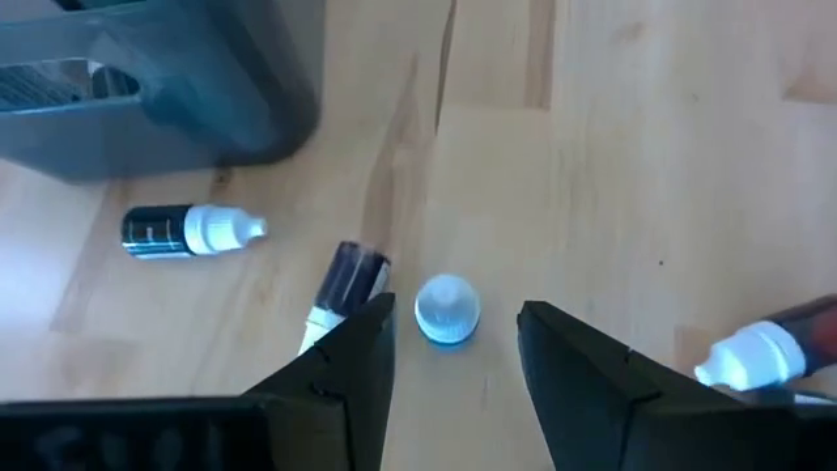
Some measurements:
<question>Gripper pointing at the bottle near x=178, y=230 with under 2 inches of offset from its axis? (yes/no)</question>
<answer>no</answer>
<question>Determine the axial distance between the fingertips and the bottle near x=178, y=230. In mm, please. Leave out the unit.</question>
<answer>34</answer>
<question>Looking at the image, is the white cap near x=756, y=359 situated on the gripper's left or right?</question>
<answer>right</answer>
